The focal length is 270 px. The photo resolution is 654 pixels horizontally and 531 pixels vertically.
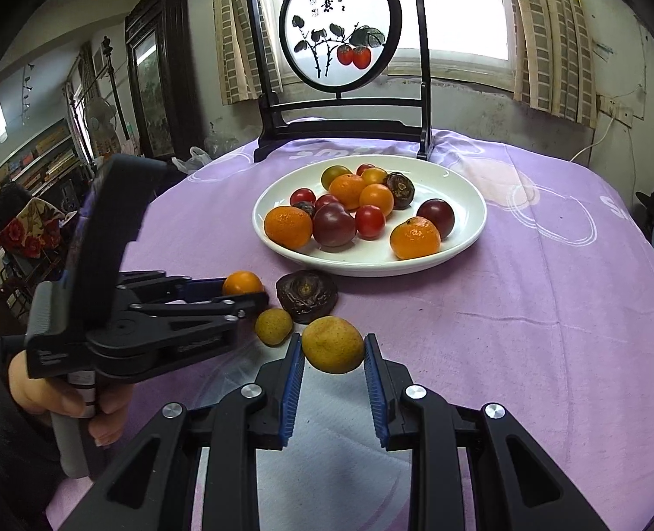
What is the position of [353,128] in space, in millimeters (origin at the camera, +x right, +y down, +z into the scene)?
(50, -271, 475)

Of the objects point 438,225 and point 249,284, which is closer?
point 249,284

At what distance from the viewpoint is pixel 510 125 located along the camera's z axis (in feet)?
2.435

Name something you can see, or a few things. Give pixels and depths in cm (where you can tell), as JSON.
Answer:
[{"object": "yellow-brown fruit", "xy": [332, 344], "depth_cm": 10.4}, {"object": "round painted panel", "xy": [340, 41]}]

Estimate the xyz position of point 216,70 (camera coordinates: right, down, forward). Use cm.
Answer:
(-62.7, -109.9, 110.4)

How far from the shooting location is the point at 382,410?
0.072 meters

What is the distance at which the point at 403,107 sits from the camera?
3.004 feet

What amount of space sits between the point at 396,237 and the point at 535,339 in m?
0.145

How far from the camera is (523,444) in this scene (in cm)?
4.4

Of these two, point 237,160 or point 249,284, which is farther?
point 237,160

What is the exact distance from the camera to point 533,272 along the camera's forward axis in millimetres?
200

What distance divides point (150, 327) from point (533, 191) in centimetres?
46.0

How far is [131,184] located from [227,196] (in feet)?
1.060

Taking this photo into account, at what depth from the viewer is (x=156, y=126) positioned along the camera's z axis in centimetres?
127.1

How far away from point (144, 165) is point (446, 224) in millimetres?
233

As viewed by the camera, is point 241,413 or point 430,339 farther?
point 430,339

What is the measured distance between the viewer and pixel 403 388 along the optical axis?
0.076 metres

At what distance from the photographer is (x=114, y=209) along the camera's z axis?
0.273 feet
